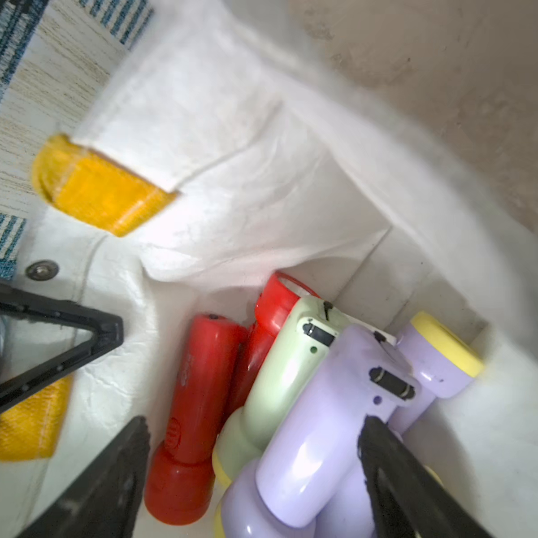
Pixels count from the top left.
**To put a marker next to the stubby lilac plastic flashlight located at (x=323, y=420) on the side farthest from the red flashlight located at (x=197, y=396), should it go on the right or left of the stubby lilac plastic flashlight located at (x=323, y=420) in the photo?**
Right.

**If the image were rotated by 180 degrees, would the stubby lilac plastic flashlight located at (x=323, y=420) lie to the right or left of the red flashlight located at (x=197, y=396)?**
Left.

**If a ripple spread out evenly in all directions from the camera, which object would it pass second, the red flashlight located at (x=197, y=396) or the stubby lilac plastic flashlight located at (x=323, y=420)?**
The red flashlight.

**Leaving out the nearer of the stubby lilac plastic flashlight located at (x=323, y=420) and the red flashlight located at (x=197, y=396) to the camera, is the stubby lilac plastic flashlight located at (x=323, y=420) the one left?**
No.

